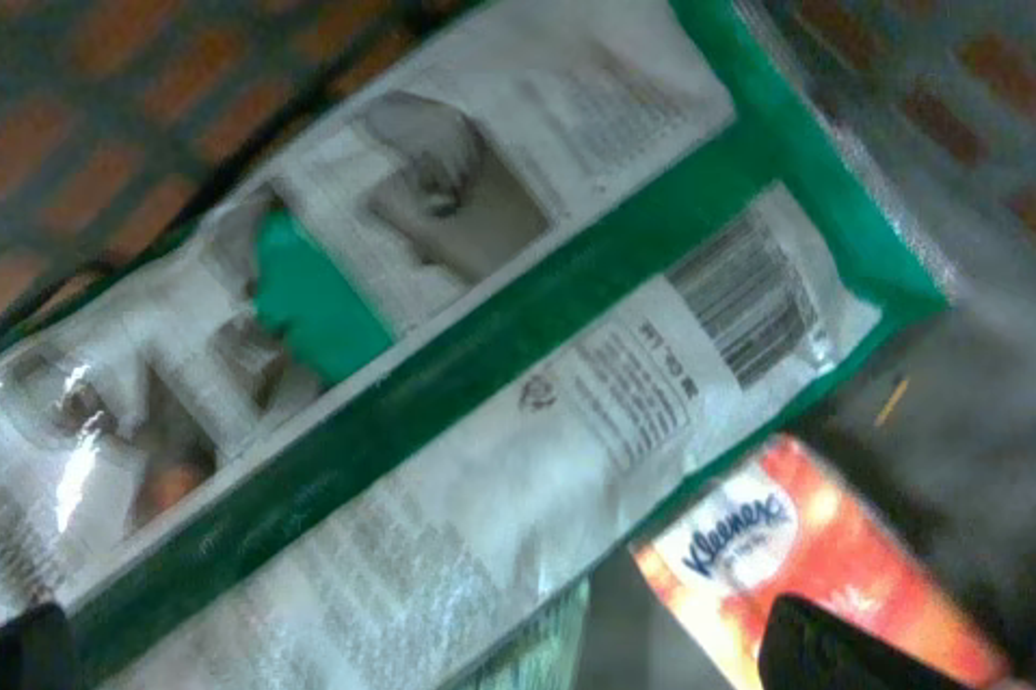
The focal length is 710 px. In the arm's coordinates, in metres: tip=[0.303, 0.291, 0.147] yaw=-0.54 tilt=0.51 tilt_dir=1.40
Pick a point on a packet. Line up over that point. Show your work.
Packet: at (779, 533)
Where the gripper would land: (483, 534)
Offset right in the picture: about 0.075 m
Offset up in the picture: about -0.001 m
Picture right, in the arm's axes = (cos(yaw), sin(yaw)) = (cos(-0.54), sin(-0.54)) = (0.858, -0.514)
Picture up, in the arm's axes = (-sin(yaw), cos(yaw)) = (0.514, 0.858)
Move = offset right * picture right + offset up * picture up = 0.075 * (0.858, -0.514) + (-0.001) * (0.514, 0.858) = (0.064, -0.039) m
Target = tip + move = (0.303, 0.291) + (0.064, -0.039) = (0.367, 0.252) m
Length of the move = sqrt(0.064^2 + (-0.039)^2) = 0.075 m
Lined up before the move (within 0.02 m)? 0.075 >= 0.02, so no
